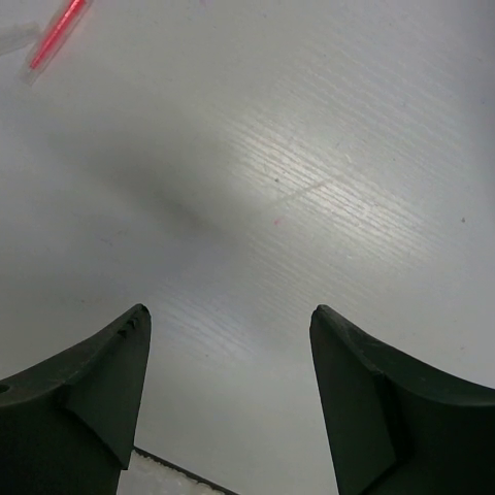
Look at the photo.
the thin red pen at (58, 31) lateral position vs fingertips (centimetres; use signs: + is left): 9.1
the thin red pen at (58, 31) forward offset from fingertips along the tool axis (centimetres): 14.9
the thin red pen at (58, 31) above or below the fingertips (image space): above
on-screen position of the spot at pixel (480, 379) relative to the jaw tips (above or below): below
